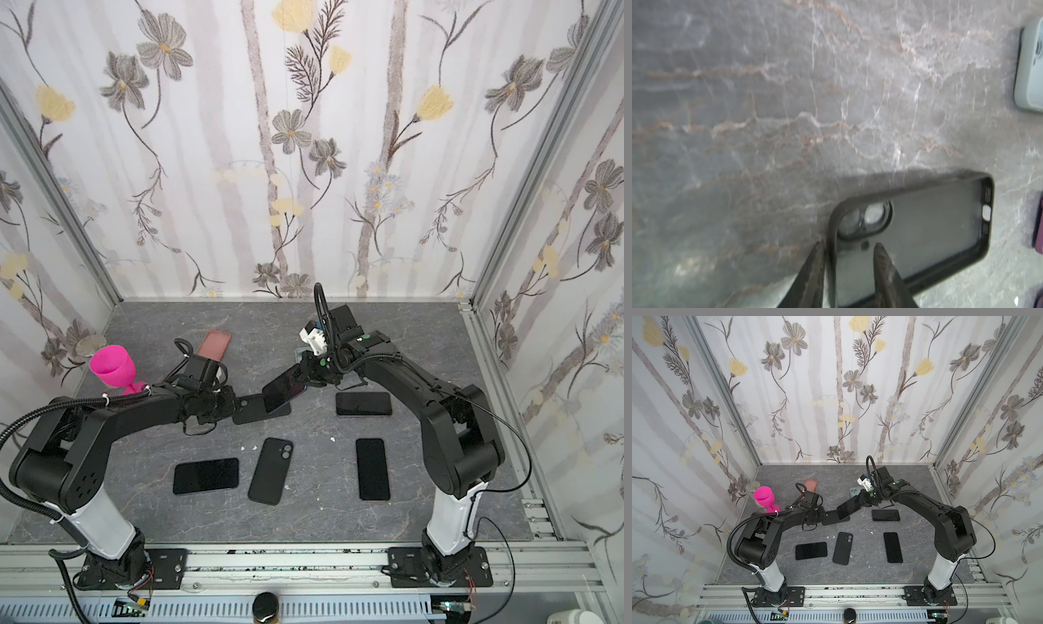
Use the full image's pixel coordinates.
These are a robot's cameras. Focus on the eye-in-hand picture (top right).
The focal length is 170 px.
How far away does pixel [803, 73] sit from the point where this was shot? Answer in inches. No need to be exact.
3 in
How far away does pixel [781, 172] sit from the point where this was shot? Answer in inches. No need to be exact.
3 in
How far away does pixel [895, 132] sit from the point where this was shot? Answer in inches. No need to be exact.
4 in
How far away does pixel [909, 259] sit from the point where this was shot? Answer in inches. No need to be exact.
5 in
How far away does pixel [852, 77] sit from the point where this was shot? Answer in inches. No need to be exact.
4 in
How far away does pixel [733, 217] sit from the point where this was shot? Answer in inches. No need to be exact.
3 in
